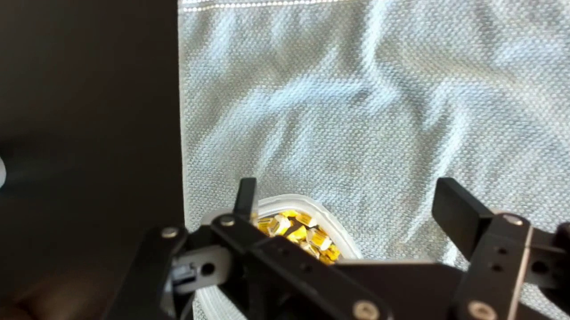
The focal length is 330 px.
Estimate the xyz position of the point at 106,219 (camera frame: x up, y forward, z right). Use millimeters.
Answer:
(-76, 427, -236)

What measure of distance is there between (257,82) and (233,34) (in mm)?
59

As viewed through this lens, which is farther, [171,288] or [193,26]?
[193,26]

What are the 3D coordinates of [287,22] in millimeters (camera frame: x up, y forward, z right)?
(142, 333, 0)

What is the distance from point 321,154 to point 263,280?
0.259 meters

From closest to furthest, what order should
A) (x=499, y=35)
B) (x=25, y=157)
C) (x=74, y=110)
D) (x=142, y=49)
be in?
(x=499, y=35) < (x=142, y=49) < (x=74, y=110) < (x=25, y=157)

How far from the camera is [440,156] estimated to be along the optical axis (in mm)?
315

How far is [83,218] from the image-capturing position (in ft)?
1.429

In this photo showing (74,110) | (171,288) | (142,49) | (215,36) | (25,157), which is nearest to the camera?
(171,288)

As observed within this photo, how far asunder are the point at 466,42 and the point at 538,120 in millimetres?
94

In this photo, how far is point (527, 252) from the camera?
9.2 centimetres

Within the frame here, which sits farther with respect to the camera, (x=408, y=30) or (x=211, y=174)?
(x=211, y=174)

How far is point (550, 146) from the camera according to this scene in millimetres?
296

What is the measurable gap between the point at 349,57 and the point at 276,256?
0.270m

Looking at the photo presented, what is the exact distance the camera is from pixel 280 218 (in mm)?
340

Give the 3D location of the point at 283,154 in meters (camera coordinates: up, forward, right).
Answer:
(0.007, 0.355, -0.004)

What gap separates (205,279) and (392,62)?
272 mm

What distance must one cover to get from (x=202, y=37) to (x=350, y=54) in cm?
16.0

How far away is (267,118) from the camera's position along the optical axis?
35.4 centimetres

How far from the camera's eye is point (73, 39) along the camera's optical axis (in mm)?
395

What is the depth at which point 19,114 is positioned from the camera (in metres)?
0.434

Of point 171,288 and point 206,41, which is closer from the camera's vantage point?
point 171,288

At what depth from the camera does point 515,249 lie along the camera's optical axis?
0.092 metres
